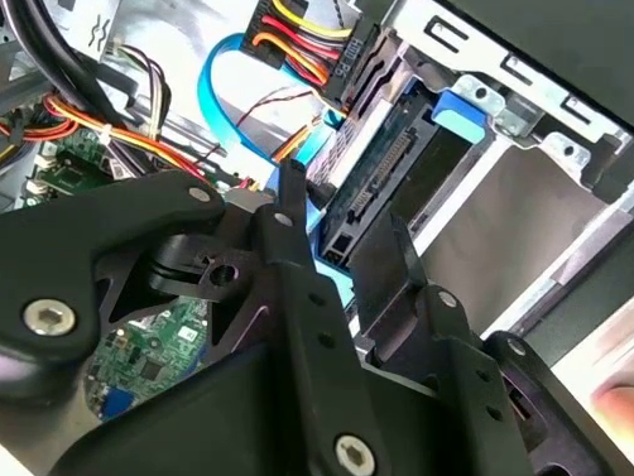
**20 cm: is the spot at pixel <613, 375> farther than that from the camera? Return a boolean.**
true

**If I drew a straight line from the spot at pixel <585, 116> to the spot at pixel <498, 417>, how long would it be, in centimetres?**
10.1

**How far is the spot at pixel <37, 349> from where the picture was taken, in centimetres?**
5.9

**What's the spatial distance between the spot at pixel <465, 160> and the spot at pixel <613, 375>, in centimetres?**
35.0

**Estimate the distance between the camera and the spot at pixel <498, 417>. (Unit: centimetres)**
8.8

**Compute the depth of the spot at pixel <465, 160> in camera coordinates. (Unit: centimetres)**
17.2

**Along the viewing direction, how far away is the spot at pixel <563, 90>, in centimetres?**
14.3

